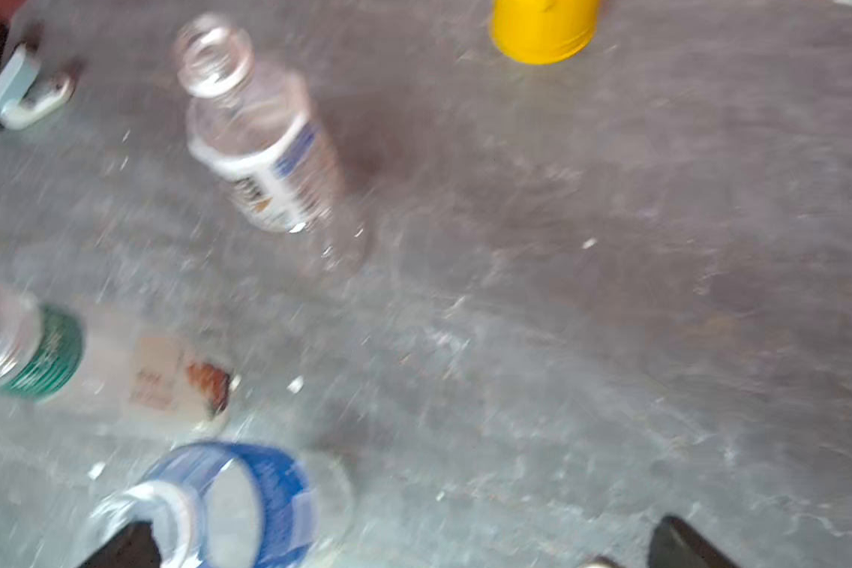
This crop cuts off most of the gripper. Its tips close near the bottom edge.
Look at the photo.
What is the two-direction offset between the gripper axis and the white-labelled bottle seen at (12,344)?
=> 6.4 in to the left / 1.4 in down
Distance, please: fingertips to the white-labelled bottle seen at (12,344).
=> ~7.9 in
